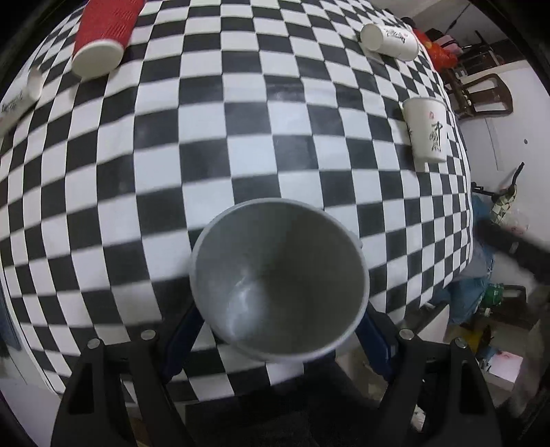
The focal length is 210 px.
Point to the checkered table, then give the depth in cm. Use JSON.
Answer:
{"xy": [206, 138], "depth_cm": 16.5}

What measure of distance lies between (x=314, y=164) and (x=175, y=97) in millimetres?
152

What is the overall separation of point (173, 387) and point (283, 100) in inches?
12.78

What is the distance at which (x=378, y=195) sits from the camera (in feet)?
0.744

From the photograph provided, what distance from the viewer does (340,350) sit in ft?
0.740

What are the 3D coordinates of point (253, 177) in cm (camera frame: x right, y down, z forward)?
(-2.0, -4.9, 18.0)

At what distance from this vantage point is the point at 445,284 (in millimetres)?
303

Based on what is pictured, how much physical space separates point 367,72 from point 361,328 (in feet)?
1.049

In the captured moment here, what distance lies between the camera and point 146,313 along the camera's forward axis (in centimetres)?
15.6

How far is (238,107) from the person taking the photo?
0.561 feet

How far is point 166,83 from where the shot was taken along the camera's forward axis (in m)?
0.146

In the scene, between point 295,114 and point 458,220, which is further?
point 458,220

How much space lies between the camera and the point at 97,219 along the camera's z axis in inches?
5.42

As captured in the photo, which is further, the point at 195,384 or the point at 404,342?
the point at 195,384

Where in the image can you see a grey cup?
(278,279)

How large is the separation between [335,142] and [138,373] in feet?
0.787

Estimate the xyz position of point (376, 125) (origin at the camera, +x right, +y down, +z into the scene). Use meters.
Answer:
(0.127, -0.137, 0.223)

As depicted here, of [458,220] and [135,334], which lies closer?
[135,334]

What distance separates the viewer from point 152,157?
0.496 ft
